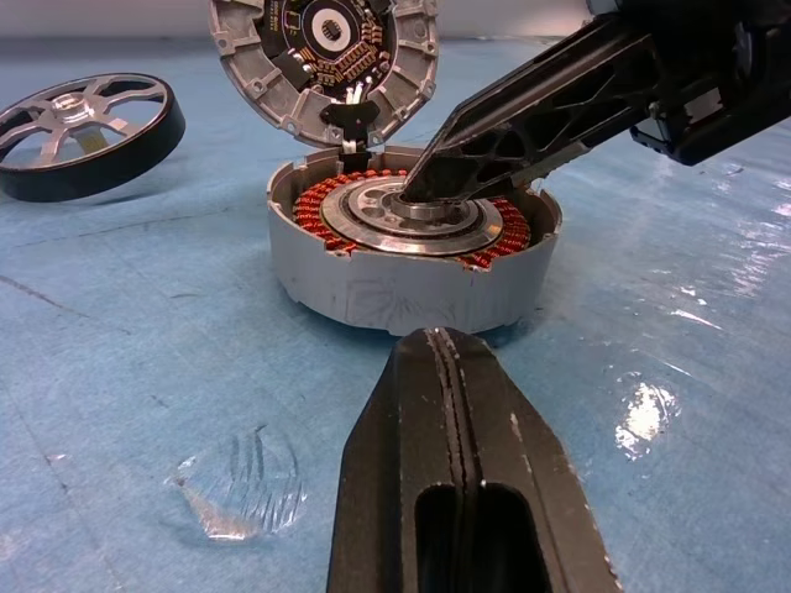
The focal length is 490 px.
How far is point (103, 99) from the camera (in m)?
0.22
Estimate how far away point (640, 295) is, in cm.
19.2
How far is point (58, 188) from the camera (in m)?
0.19
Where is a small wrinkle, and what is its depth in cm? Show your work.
Position in the image: (234, 482)
Edges: (194, 514), (296, 462)
Size in pixels = √((296 - 194)² + (514 - 462)²) = 114 px
True size ≈ 2.3 cm
Distance from the camera = focal length · true size / size in pixels = 490 · 2.3 / 114 = 9.9 cm
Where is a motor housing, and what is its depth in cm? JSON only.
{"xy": [371, 277], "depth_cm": 13.0}
